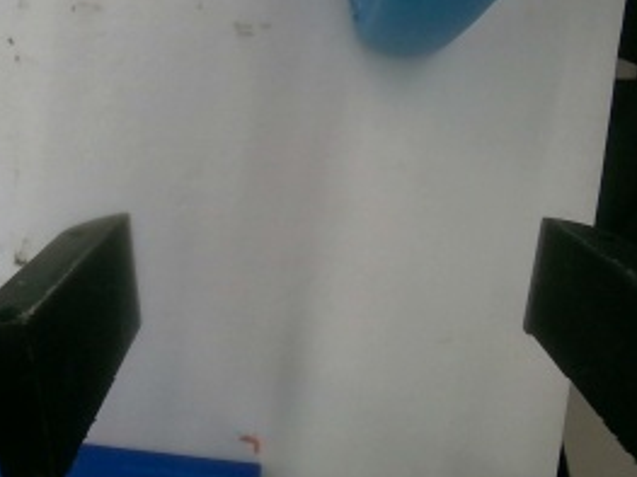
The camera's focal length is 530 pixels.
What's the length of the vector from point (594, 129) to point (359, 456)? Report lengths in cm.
About 18.3 centimeters.
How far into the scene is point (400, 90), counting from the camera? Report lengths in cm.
About 23.1 centimeters.
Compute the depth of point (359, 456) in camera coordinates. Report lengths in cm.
About 25.3 centimeters.
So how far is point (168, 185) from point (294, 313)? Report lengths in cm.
About 8.1 centimeters.
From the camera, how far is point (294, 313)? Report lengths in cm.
About 24.2 centimeters.
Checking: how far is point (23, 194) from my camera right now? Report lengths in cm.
About 22.8 centimeters.
